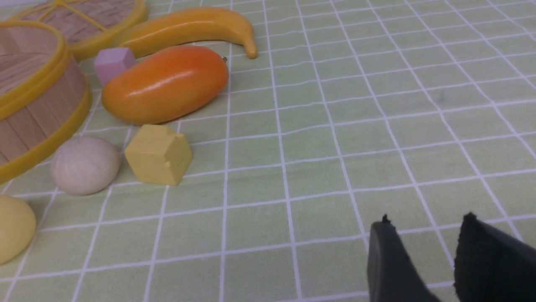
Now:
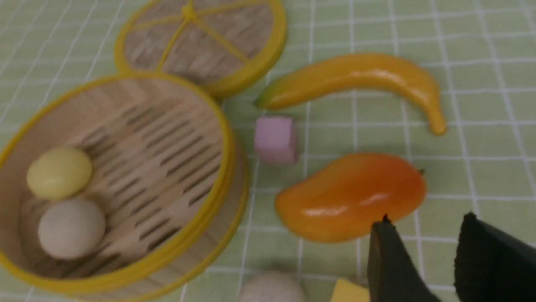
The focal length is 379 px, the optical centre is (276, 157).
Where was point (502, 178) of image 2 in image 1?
[296, 74]
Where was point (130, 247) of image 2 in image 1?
out of view
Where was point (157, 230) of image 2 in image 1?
out of view
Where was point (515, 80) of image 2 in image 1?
[313, 25]
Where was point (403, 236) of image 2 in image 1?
[217, 115]
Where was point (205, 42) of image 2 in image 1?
[69, 19]
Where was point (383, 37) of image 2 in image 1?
hidden
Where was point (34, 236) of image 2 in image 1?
out of view
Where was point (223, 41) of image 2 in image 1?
[86, 18]
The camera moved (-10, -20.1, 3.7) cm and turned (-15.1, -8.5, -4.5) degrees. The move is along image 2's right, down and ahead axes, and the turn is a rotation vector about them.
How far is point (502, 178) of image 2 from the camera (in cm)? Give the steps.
In image 1: (296, 74)
Lens distortion: small
Without the rotation = (296, 74) rotated by (15.1, 8.5, 4.5) degrees = (370, -39)
Disparity in y = -39 − 178 = -217 px
Pixels from centre = -39 − 157 = -196 px
Depth = (focal length × move down − pixels from centre × move ahead) / disparity = (379 × (-20.1) − (-196) × 3.7) / (-217) = (-7617.9 − (-725.2)) / (-217) = -6892.7 / (-217) = 31.8 cm
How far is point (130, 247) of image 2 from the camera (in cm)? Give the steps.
In image 1: out of view, so can't triangulate
Estimated depth ≈ 31.9 cm
